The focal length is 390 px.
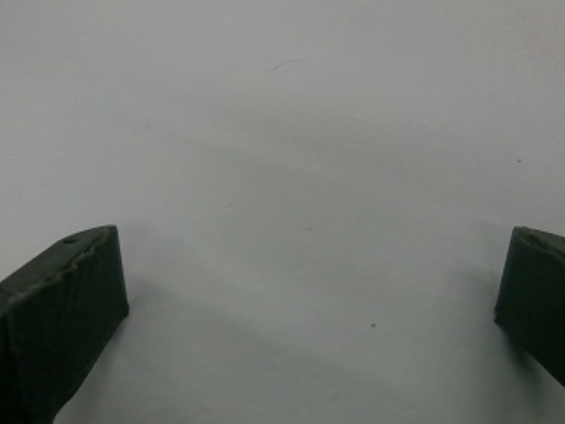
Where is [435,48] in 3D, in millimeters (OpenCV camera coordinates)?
(53, -57, 135)

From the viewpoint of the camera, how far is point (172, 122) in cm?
12.3

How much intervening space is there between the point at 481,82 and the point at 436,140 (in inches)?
1.12

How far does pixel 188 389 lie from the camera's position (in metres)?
0.098

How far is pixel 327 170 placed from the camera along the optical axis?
4.71 inches

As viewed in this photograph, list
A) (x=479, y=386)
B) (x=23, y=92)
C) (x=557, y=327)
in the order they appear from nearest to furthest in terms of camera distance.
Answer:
(x=557, y=327), (x=479, y=386), (x=23, y=92)

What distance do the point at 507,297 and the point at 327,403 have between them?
5.0 centimetres

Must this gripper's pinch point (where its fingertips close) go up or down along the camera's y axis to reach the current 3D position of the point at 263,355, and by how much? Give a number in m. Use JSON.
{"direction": "down", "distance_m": 0.032}

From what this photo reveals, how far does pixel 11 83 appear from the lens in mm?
128

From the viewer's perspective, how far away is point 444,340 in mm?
103

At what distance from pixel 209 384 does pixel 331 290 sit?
0.040m

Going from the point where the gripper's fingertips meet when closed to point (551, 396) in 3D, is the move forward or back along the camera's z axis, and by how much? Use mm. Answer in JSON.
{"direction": "back", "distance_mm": 28}

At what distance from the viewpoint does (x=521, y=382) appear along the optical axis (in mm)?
85

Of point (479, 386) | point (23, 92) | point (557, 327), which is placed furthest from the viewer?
point (23, 92)

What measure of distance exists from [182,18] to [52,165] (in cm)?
7.1

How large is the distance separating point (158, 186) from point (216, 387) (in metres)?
0.060

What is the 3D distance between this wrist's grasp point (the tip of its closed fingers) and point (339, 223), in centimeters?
1.1

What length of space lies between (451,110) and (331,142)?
0.042 m

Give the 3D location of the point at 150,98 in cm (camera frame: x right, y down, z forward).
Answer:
(-4.4, -3.8, 12.6)

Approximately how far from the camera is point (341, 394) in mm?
98

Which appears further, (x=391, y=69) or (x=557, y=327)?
(x=391, y=69)

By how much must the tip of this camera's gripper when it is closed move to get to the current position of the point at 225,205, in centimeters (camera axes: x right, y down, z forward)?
(-2.3, -0.8, 0.2)

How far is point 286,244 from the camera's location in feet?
0.362

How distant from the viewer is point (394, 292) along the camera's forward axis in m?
0.107

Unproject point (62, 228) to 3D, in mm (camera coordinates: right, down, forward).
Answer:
(-65, 5, 112)

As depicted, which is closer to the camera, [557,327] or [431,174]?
[557,327]
